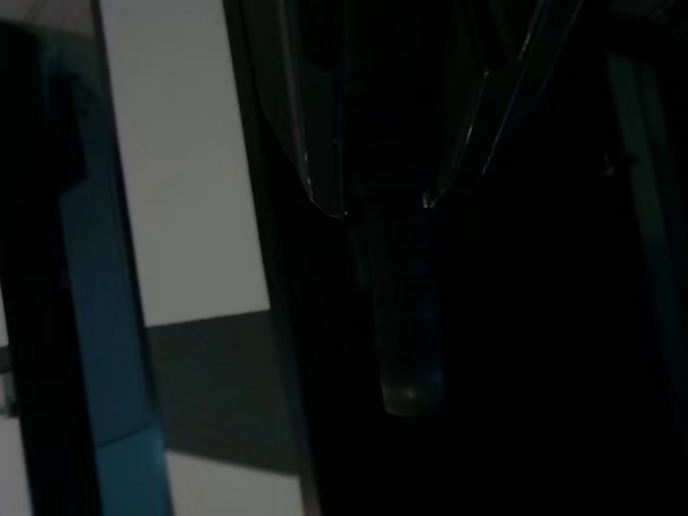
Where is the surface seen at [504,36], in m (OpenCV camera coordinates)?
(0.023, -0.032, 0.060)

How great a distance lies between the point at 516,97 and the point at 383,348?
5.1 centimetres

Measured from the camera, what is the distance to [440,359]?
83 mm

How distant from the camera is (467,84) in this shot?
69 mm

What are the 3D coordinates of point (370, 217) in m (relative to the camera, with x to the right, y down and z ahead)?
(0.005, -0.010, 0.089)

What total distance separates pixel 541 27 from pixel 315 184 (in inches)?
1.66

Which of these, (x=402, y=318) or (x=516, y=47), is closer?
(x=516, y=47)

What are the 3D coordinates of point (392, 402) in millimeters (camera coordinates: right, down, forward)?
(9, 27, 84)

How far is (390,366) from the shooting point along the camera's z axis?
0.084 meters

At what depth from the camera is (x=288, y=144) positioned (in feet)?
0.242

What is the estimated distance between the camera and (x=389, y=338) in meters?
0.085

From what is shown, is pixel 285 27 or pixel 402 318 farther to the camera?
pixel 402 318

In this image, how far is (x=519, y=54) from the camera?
0.199 ft

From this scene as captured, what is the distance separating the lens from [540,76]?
0.065 m

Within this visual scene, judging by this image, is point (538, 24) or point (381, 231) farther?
point (381, 231)

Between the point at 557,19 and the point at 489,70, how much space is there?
0.48 inches

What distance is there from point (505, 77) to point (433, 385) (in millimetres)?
55

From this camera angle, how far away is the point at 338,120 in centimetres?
6.8

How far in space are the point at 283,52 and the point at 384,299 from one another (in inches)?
1.89

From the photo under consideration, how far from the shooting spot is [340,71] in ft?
0.201

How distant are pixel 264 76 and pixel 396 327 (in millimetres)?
51
